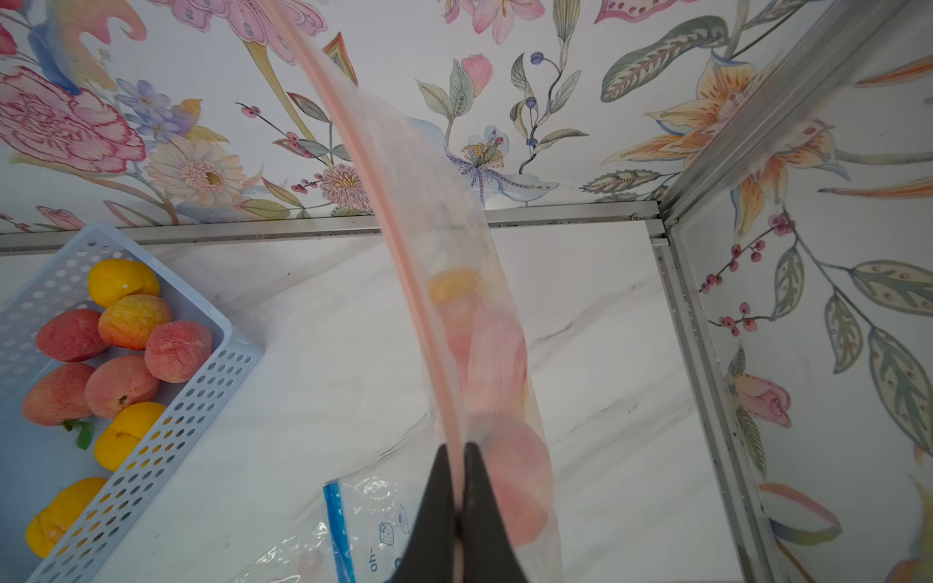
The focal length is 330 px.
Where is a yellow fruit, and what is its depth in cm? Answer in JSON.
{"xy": [118, 278], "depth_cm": 38.7}
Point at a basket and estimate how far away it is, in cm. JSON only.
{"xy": [92, 537], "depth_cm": 30.9}
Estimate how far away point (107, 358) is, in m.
0.408
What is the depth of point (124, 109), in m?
0.343
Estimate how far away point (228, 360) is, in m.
0.356
